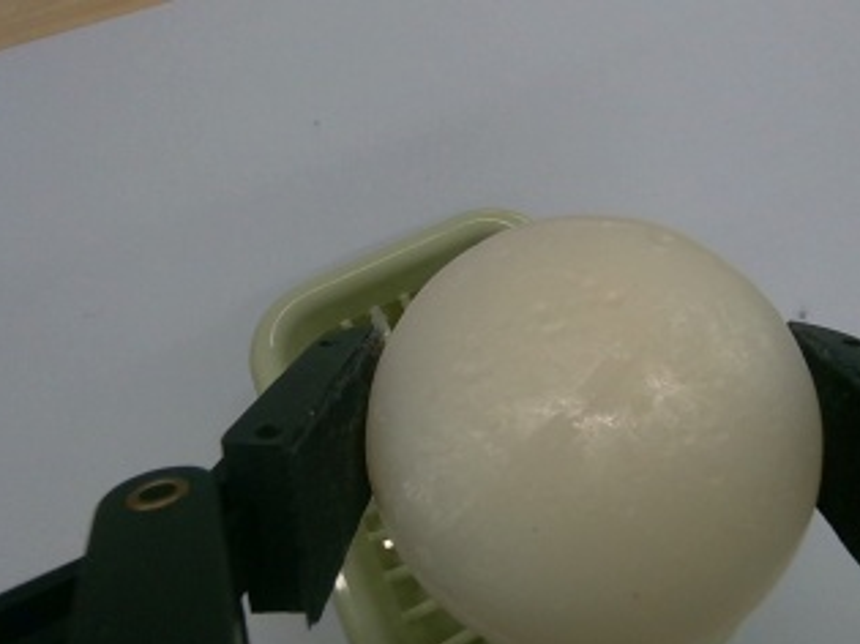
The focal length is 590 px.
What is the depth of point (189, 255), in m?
0.196
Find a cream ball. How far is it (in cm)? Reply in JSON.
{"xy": [596, 443], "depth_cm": 7.1}
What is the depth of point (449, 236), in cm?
16.2
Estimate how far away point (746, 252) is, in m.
0.195
